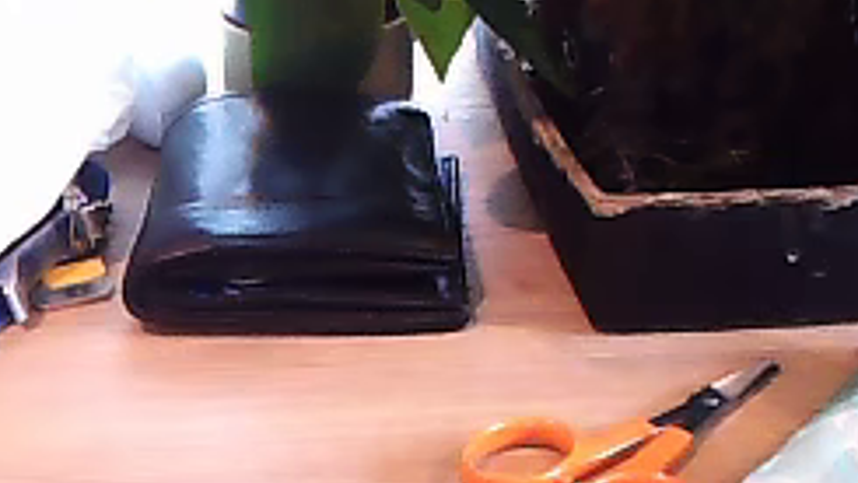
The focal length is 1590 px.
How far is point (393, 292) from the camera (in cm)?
43.3
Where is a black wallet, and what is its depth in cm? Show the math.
Location: (302, 215)
Edges: (148, 213), (460, 213)
Size in pixels = 460 - 148 = 312 px
True size: about 8.8 cm
Distance = focal length * true size / size in pixels = 1590 * 8.8 / 312 = 44.8 cm
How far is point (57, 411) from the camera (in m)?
0.408
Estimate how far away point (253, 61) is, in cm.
51.0
